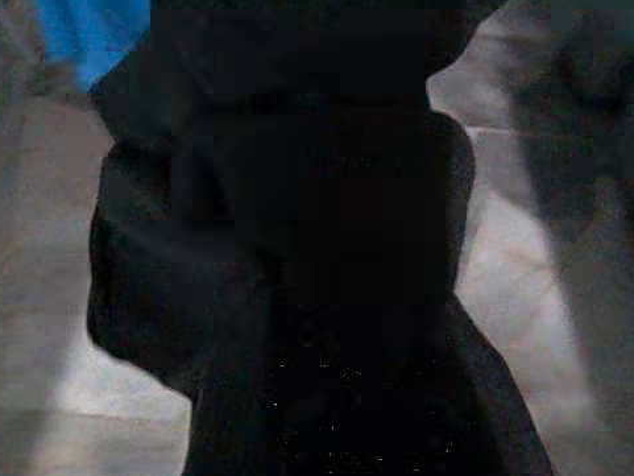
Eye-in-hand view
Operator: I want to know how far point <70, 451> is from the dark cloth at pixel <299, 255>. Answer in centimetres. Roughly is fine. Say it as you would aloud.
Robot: Seventy-five centimetres
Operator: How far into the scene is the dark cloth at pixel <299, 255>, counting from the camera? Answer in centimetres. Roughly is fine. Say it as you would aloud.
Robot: Seven centimetres
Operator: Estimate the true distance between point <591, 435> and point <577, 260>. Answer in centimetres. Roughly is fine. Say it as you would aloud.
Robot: Twenty-seven centimetres
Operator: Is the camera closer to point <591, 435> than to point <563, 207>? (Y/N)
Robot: Y
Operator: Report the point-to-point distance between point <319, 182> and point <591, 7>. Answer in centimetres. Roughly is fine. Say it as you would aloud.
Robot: One hundred six centimetres
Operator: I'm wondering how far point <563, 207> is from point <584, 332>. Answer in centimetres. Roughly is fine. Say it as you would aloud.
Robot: Twenty-two centimetres
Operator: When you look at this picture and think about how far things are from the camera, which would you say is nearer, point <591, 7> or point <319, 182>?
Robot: Point <319, 182>
